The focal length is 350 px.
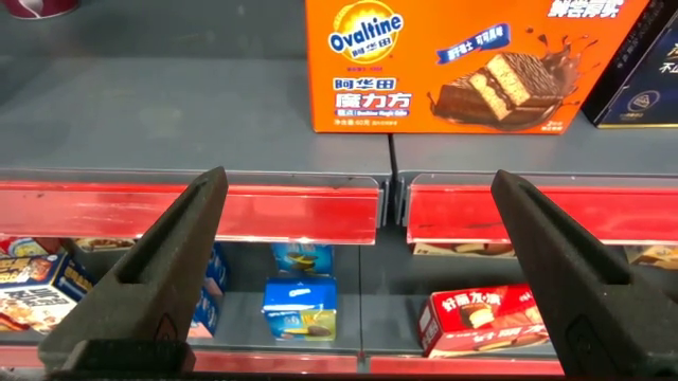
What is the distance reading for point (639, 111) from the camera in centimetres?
23.1

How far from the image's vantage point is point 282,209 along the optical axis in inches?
8.53

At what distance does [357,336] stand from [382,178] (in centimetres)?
41.7

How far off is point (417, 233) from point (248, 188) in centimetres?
11.2

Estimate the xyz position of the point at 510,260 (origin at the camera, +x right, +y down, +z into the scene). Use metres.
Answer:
(0.309, 0.127, 0.619)

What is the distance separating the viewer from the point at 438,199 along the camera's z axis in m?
0.215

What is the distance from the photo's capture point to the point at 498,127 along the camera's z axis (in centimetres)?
23.2

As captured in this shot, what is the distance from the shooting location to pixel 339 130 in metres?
0.236

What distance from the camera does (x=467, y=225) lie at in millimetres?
224

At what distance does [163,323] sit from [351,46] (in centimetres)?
16.4

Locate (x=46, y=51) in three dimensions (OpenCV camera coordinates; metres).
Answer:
(-0.271, -0.130, 0.320)

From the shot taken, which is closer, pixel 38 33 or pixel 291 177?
pixel 291 177

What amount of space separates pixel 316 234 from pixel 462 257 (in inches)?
18.73

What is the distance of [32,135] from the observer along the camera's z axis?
0.246m

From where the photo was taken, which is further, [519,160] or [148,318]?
[519,160]

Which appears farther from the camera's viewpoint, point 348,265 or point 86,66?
point 348,265

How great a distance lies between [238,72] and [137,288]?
0.252 metres

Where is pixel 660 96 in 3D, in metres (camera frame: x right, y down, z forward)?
(0.209, -0.061, 0.223)

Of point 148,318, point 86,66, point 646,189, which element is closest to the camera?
point 148,318

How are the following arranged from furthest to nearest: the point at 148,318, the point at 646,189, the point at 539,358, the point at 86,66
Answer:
the point at 539,358 → the point at 86,66 → the point at 646,189 → the point at 148,318

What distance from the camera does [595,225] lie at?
219 millimetres

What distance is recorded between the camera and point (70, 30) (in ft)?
1.135

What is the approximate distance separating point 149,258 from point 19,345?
676 mm
